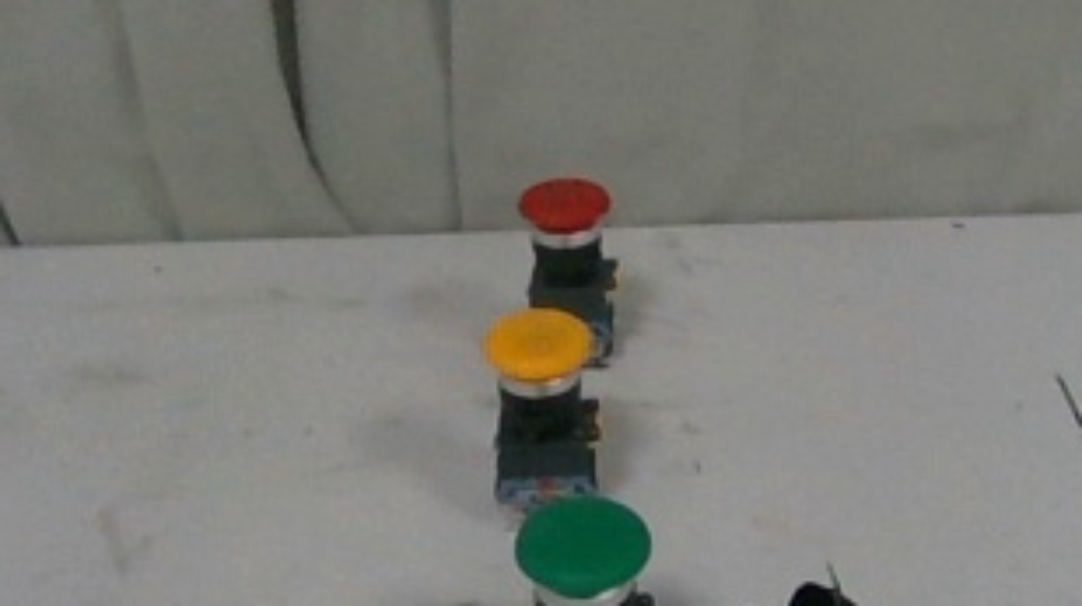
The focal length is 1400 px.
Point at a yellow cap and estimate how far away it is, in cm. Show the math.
Location: (530, 345)
Edges: (484, 346), (590, 346)
Span in the image = 590 - 484 = 106 px
Physical span ≈ 3.7 cm
Depth = focal length * physical span / span in the image = 1400 * 3.7 / 106 = 48.9 cm
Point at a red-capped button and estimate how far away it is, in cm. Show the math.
Location: (555, 204)
Edges: (519, 206), (611, 206)
Span in the image = 611 - 519 = 92 px
Physical span ≈ 3.7 cm
Depth = focal length * physical span / span in the image = 1400 * 3.7 / 92 = 56.3 cm
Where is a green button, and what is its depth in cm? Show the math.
Location: (586, 544)
Edges: (516, 548), (649, 548)
Span in the image = 649 - 516 = 133 px
Physical span ≈ 3.8 cm
Depth = focal length * physical span / span in the image = 1400 * 3.8 / 133 = 40.0 cm
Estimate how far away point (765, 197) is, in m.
0.699
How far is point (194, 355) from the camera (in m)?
0.625
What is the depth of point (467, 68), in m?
0.646
